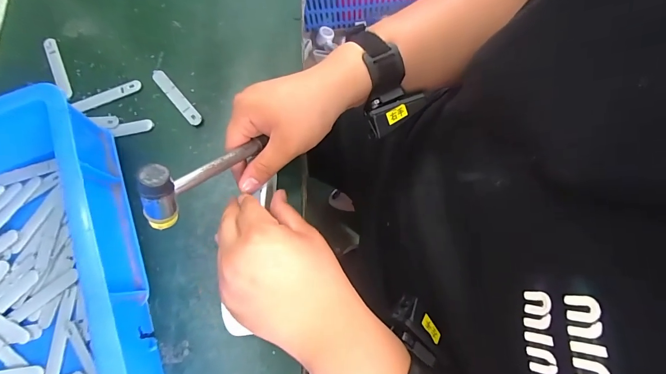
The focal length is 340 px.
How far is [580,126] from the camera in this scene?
0.655ft

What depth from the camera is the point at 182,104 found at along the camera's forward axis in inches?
15.75

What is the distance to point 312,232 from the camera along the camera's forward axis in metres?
0.280

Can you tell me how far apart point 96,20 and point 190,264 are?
1.168ft

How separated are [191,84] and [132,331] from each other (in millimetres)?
277

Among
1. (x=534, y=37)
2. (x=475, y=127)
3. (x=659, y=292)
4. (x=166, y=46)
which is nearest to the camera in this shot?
(x=659, y=292)

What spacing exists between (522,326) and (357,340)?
11.2 centimetres

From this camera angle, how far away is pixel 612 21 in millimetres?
186

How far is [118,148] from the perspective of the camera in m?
0.396

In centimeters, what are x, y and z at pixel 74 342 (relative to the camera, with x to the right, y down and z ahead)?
(-25.8, 15.5, 33.5)

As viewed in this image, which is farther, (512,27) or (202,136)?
(202,136)

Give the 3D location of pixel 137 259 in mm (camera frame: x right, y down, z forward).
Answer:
(-207, 76, 356)

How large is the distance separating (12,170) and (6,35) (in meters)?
0.187

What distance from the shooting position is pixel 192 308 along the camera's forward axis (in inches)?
13.73

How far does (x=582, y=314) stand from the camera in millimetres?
186

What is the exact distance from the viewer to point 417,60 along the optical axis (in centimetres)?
33.7

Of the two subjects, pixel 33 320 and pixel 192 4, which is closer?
pixel 33 320

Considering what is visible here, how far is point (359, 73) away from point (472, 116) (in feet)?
0.351

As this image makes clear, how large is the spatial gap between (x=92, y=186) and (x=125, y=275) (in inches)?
3.77

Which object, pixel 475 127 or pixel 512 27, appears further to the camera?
pixel 475 127

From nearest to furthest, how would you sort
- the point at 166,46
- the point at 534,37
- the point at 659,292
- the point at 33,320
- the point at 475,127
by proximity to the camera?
the point at 659,292
the point at 534,37
the point at 475,127
the point at 33,320
the point at 166,46

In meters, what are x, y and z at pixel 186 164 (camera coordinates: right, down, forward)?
(-0.171, -0.026, 0.390)

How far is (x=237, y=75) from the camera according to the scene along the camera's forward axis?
0.406 metres
